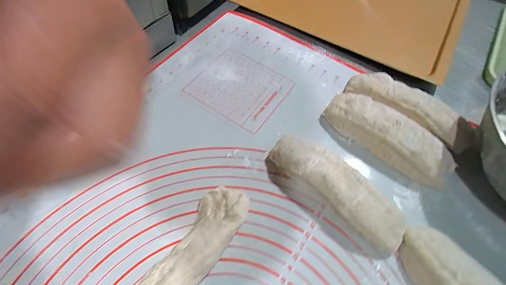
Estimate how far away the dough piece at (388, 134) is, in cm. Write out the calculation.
Opposite edges: (333, 97), (448, 173)
Actual size ≈ 16.7 cm
Apparent size = √((448 − 333)² + (173 − 97)²) = 138 px
Focal length ≈ 270 px
Distance from the camera = focal length × actual size / apparent size = 270 × 16.7 / 138 = 32.7 cm
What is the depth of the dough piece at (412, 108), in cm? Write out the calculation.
Opposite edges: (352, 76), (457, 130)
Actual size ≈ 15.2 cm
Apparent size = √((457 − 352)² + (130 − 76)²) = 118 px
Distance from the camera = focal length × actual size / apparent size = 270 × 15.2 / 118 = 34.8 cm
